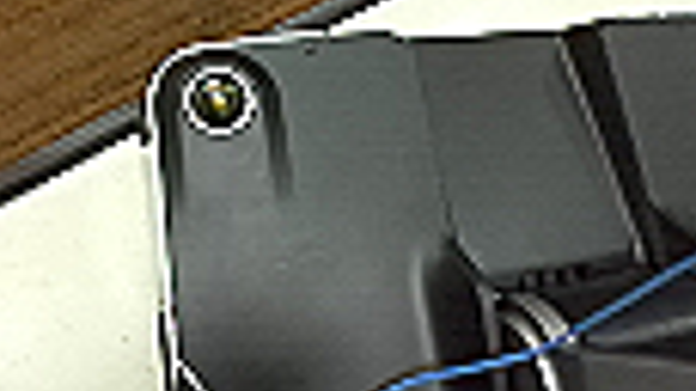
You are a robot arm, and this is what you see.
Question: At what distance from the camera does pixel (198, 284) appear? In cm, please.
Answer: 41.7

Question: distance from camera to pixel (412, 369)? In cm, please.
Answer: 42.0

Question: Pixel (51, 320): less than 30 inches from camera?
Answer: yes

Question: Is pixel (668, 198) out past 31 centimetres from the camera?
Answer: yes

